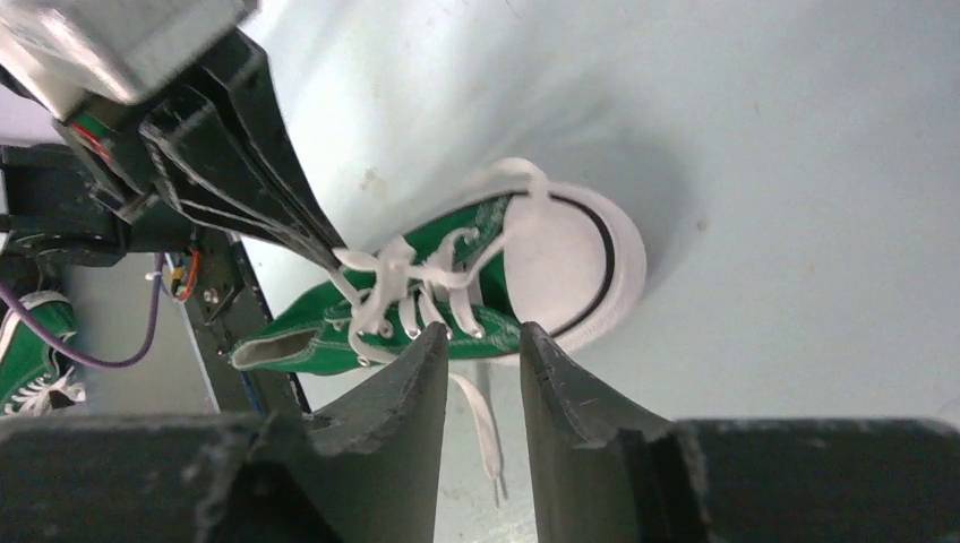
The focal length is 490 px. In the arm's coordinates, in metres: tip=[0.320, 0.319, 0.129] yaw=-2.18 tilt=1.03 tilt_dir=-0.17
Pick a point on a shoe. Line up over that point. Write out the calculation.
Shoe: pixel (531, 255)
Going straight down, the gripper lands at: (589, 311)
Offset right in the image ≈ -0.026 m
Offset up in the image ≈ 0.026 m
Image right, in the arm's axes = (cos(yaw), sin(yaw)) = (cos(-2.18), sin(-2.18)) = (-0.572, -0.820)
Image up, in the arm's axes = (-sin(yaw), cos(yaw)) = (0.820, -0.572)
Move = offset right × image right + offset up × image up = -0.026 × (-0.572, -0.820) + 0.026 × (0.820, -0.572) = (0.036, 0.006) m
Goal = tip + move = (0.320, 0.319) + (0.036, 0.006) = (0.356, 0.325) m
Length of the move = √(0.036² + 0.006²) = 0.036 m
Lined up before moving (within 0.02 m)? 0.036 ≥ 0.02, so no
